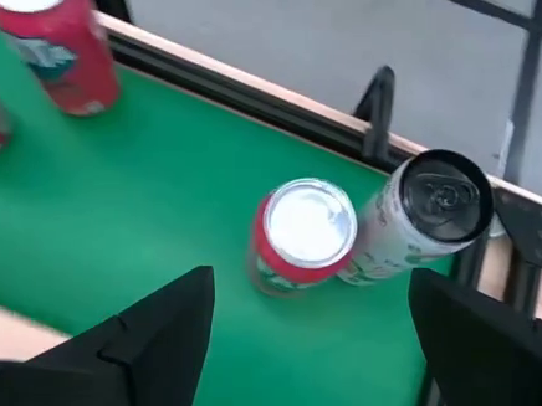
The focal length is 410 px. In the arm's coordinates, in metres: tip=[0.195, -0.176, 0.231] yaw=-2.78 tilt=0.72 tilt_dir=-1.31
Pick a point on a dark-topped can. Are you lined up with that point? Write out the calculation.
Dark-topped can: pixel (428, 214)
Going straight down, the gripper lands at: (264, 339)
Error right in the image ≈ 0.077 m
Error up in the image ≈ 0.056 m
Image right, in the arm's axes = (cos(yaw), sin(yaw)) = (cos(-2.78), sin(-2.78)) = (-0.935, -0.354)
Image up, in the arm's axes = (-sin(yaw), cos(yaw)) = (0.354, -0.935)
Move = error right × image right + error up × image up = 0.077 × (-0.935, -0.354) + 0.056 × (0.354, -0.935) = (-0.052, -0.080) m
Target = tip + move = (0.195, -0.176) + (-0.052, -0.080) = (0.143, -0.256) m
Distance to move = √((-0.052)² + (-0.080)²) = 0.095 m
Lined up (within 0.02 m)? 0.095 ≥ 0.02, so no
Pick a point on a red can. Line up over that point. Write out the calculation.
Red can: pixel (46, 21)
Going straight down, the gripper lands at: (264, 339)
Error right in the image ≈ -0.157 m
Error up in the image ≈ 0.192 m
Image right, in the arm's axes = (cos(yaw), sin(yaw)) = (cos(-2.78), sin(-2.78)) = (-0.935, -0.354)
Image up, in the arm's axes = (-sin(yaw), cos(yaw)) = (0.354, -0.935)
Move = error right × image right + error up × image up = -0.157 × (-0.935, -0.354) + 0.192 × (0.354, -0.935) = (0.215, -0.124) m
Target = tip + move = (0.195, -0.176) + (0.215, -0.124) = (0.410, -0.300) m
Distance to move = √(0.215² + (-0.124)²) = 0.248 m
Lined up before the move (within 0.02 m)? 0.248 ≥ 0.02, so no
